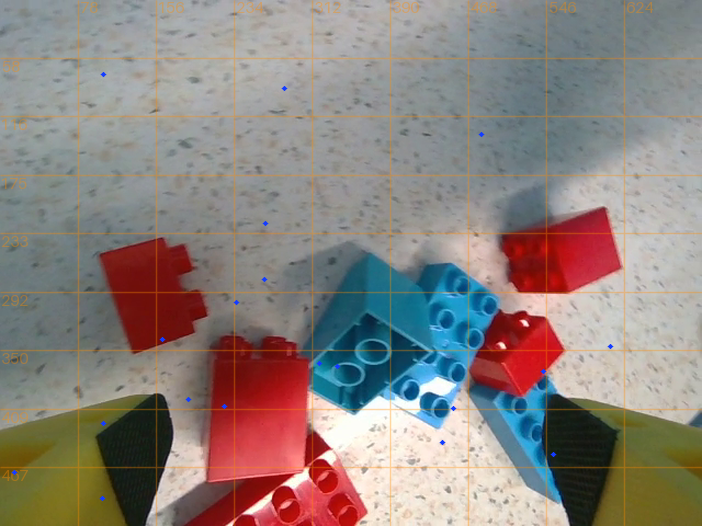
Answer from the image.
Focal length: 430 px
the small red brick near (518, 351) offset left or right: Right 68 mm.
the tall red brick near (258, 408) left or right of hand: Left.
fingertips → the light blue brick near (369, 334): 64 mm.
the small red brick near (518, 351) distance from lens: 179 mm.
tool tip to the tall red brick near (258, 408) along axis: 34 mm.
